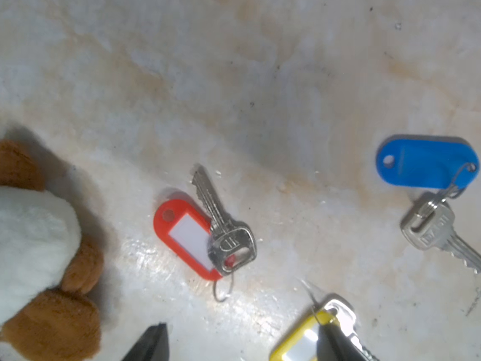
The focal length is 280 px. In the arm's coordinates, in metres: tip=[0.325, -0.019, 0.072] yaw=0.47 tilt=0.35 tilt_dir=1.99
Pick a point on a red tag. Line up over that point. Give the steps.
Red tag: at (180, 224)
Spot straight below the gripper: (249, 264)
Error right in the picture ≈ -0.036 m
Error up in the picture ≈ 0.022 m
Picture right, in the arm's axes = (cos(yaw), sin(yaw)) = (cos(0.47), sin(0.47)) = (0.892, 0.453)
Picture up, in the arm's axes = (-sin(yaw), cos(yaw)) = (-0.453, 0.892)
Move = error right × picture right + error up × picture up = -0.036 × (0.892, 0.453) + 0.022 × (-0.453, 0.892) = (-0.042, 0.003) m
Goal = tip + move = (0.325, -0.019) + (-0.042, 0.003) = (0.283, -0.016) m
Distance to move = √((-0.042)² + 0.003²) = 0.042 m
Lined up already (within 0.02 m)? 0.042 ≥ 0.02, so no
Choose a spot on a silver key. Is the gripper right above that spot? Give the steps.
Silver key: at (231, 246)
Spot straight below the gripper: (249, 264)
Error right in the picture ≈ -0.010 m
Error up in the picture ≈ 0.009 m
Picture right, in the arm's axes = (cos(yaw), sin(yaw)) = (cos(0.47), sin(0.47)) = (0.892, 0.453)
Picture up, in the arm's axes = (-sin(yaw), cos(yaw)) = (-0.453, 0.892)
Move = error right × picture right + error up × picture up = -0.010 × (0.892, 0.453) + 0.009 × (-0.453, 0.892) = (-0.013, 0.003) m
Goal = tip + move = (0.325, -0.019) + (-0.013, 0.003) = (0.312, -0.016) m
Distance to move = √((-0.013)² + 0.003²) = 0.013 m
Lined up (within 0.02 m)? 0.013 < 0.02, so yes
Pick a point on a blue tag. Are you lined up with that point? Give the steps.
Blue tag: at (413, 162)
Spot straight below the gripper: (249, 264)
Error right in the picture ≈ 0.082 m
Error up in the picture ≈ 0.051 m
Picture right, in the arm's axes = (cos(yaw), sin(yaw)) = (cos(0.47), sin(0.47)) = (0.892, 0.453)
Picture up, in the arm's axes = (-sin(yaw), cos(yaw)) = (-0.453, 0.892)
Move = error right × picture right + error up × picture up = 0.082 × (0.892, 0.453) + 0.051 × (-0.453, 0.892) = (0.050, 0.083) m
Goal = tip + move = (0.325, -0.019) + (0.050, 0.083) = (0.375, 0.064) m
Distance to move = √(0.050² + 0.083²) = 0.097 m
Lined up (within 0.02 m)? 0.097 ≥ 0.02, so no
